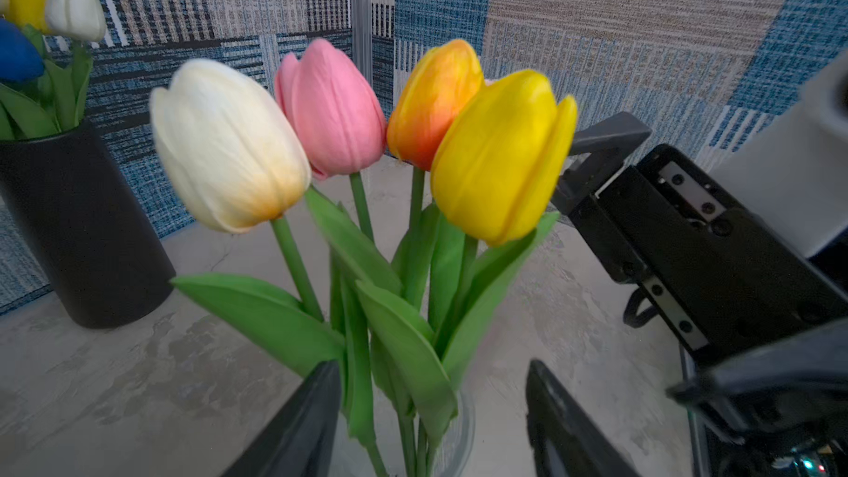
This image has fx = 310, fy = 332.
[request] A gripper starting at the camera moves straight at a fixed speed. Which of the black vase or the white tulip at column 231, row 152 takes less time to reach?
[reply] the white tulip
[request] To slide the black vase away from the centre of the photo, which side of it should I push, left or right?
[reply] right
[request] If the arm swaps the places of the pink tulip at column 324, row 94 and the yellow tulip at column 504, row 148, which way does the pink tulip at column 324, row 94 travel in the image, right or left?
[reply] right
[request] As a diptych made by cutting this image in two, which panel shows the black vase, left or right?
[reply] left
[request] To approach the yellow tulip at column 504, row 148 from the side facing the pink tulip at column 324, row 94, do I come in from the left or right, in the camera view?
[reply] left
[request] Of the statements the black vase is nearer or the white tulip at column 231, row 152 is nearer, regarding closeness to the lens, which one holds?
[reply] the white tulip is nearer
